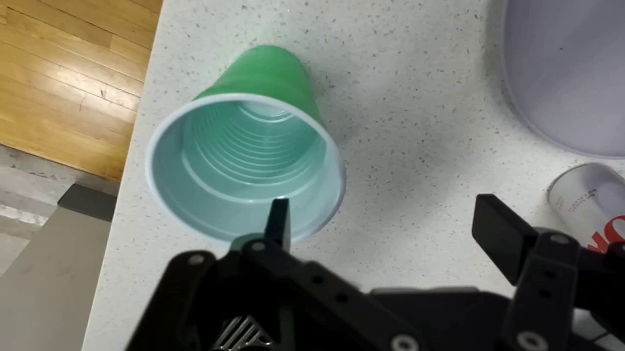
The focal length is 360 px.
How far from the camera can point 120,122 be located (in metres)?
1.256

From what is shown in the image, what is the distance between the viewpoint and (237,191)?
0.216 meters

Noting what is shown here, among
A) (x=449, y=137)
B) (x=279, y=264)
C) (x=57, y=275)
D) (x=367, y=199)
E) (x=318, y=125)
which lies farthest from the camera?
(x=57, y=275)

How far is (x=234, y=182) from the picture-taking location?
219 mm

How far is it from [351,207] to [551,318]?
26.6 centimetres

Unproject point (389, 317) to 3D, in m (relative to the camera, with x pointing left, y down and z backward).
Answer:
(-0.016, 0.031, -0.076)

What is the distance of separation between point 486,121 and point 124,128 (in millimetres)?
1288

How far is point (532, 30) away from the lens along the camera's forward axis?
0.238 m

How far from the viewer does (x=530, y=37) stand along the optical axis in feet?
0.785

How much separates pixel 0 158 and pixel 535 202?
1699mm

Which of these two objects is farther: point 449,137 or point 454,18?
point 449,137

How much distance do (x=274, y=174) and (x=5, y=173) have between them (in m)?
1.627

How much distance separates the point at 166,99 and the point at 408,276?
31.0cm

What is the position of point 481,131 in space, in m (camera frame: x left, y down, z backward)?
(-0.135, -0.033, -0.290)

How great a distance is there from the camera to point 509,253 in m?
0.133

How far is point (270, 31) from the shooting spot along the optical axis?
0.789ft

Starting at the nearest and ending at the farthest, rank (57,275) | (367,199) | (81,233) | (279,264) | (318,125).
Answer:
(279,264)
(318,125)
(367,199)
(57,275)
(81,233)

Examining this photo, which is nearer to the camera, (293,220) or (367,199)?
(293,220)

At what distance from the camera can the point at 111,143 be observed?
1.305 metres

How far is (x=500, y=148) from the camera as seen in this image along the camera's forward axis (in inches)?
11.86

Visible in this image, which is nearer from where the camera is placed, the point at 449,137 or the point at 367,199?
the point at 449,137

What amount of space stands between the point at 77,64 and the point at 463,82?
1.249m

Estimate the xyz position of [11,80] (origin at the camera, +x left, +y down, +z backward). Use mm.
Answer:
(977, -294, -1147)
